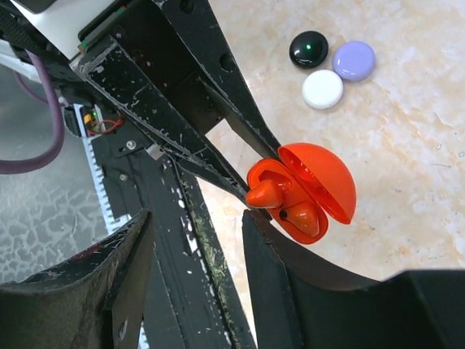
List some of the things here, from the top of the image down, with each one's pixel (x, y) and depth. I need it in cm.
1. black round disc: [308, 50]; 40.2 cm
2. purple round disc: [355, 60]; 38.6 cm
3. white round disc: [322, 89]; 39.4 cm

